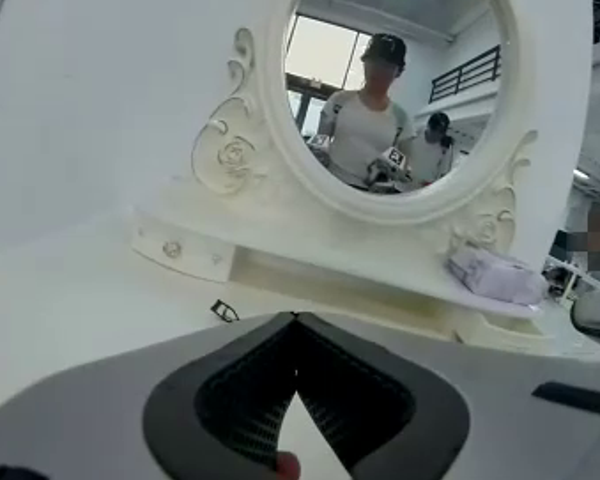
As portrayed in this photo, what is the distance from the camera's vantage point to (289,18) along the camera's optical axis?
36.0 cm

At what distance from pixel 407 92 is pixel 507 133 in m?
0.207

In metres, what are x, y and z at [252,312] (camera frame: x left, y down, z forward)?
(0.065, 0.102, 0.372)

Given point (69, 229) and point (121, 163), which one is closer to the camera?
point (69, 229)

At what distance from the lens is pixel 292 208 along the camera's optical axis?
477 mm

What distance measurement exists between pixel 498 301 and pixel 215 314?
445 millimetres

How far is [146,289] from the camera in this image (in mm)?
335

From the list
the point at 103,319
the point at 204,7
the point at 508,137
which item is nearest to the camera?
the point at 103,319

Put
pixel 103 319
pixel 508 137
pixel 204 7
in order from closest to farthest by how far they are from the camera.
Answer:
pixel 103 319
pixel 204 7
pixel 508 137

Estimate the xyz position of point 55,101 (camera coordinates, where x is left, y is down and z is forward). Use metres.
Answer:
(0.552, -0.282, 0.415)

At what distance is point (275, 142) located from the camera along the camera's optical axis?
0.428 m

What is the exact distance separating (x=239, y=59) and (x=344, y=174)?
0.277 m

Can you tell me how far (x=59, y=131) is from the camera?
1.434ft

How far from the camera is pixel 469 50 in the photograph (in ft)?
1.303

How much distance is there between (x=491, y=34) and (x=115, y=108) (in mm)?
782

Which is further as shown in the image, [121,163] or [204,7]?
[121,163]

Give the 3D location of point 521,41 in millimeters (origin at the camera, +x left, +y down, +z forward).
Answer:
(-447, -364, 347)

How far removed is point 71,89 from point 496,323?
96.2 cm

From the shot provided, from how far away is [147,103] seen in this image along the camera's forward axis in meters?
0.414

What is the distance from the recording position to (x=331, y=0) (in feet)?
1.211

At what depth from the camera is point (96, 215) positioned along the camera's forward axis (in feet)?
1.457

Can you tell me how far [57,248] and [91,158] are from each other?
0.238 meters
